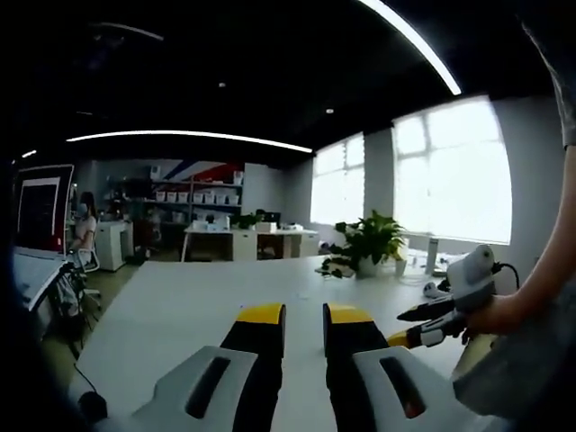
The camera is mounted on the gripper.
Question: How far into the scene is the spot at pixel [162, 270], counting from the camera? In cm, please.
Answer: It's about 74.4 centimeters away.

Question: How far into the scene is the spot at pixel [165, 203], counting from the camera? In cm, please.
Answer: It's about 373.0 centimeters away.

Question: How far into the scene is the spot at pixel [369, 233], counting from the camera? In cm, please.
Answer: It's about 93.1 centimeters away.

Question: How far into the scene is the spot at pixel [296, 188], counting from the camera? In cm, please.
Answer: It's about 510.6 centimeters away.

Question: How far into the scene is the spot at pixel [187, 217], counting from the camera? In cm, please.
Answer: It's about 398.2 centimeters away.

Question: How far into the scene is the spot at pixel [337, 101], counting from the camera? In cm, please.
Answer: It's about 274.2 centimeters away.

